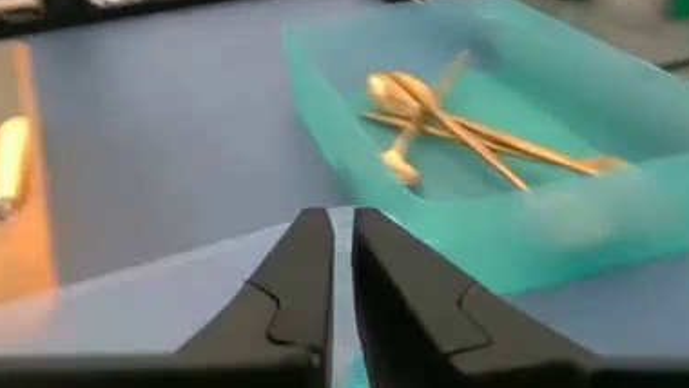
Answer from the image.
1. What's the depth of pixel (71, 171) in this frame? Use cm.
I'd estimate 39 centimetres.
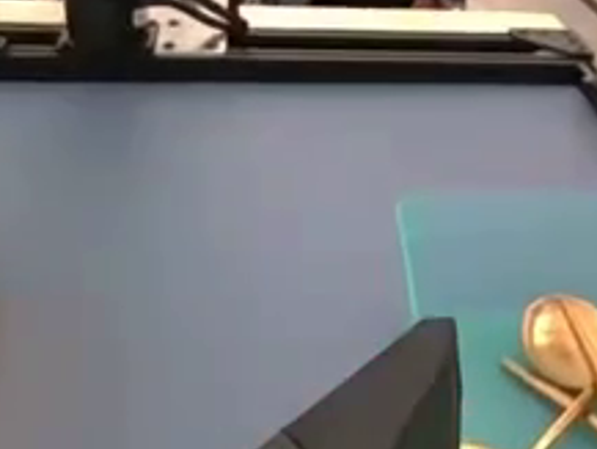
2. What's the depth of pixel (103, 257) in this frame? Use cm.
I'd estimate 50 centimetres.
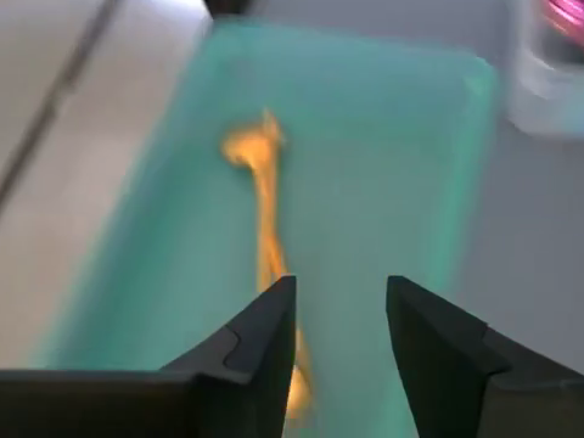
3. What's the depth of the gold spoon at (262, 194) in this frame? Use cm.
I'd estimate 28 centimetres.
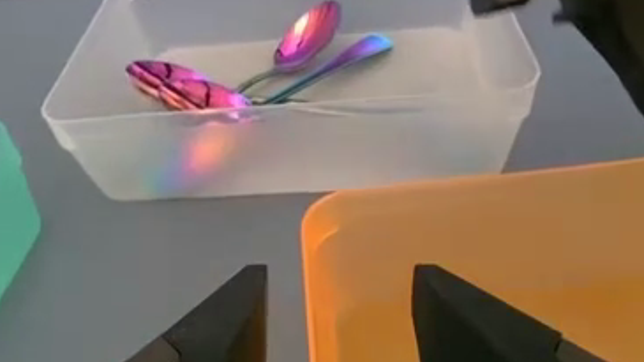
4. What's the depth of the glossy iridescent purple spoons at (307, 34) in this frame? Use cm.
I'd estimate 40 centimetres.
